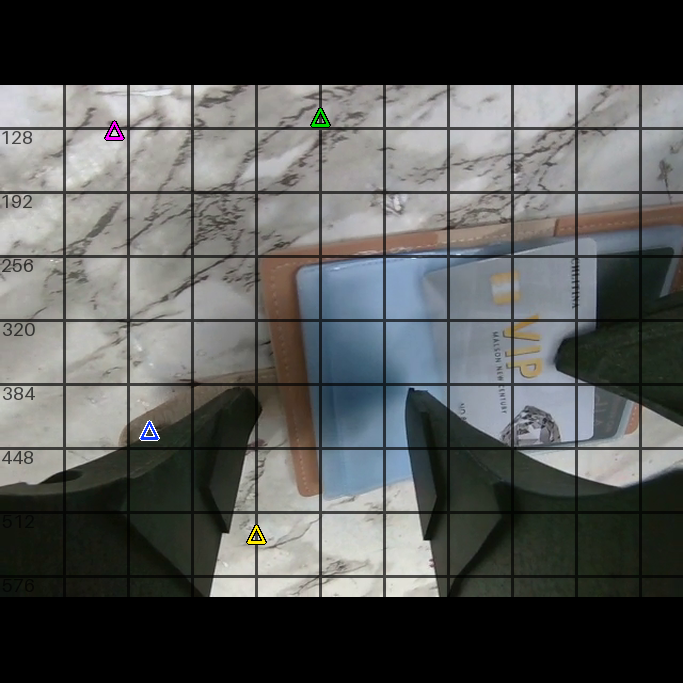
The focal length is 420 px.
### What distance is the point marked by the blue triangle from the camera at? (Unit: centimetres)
15.2 centimeters

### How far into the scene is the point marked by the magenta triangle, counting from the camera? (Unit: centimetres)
10.8 centimeters

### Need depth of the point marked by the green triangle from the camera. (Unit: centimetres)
11.6 centimeters

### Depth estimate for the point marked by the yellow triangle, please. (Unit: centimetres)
19.0 centimeters

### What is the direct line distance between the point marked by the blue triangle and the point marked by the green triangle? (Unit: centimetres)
12.0 centimeters

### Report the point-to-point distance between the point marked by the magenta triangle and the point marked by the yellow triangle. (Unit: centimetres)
16.5 centimeters

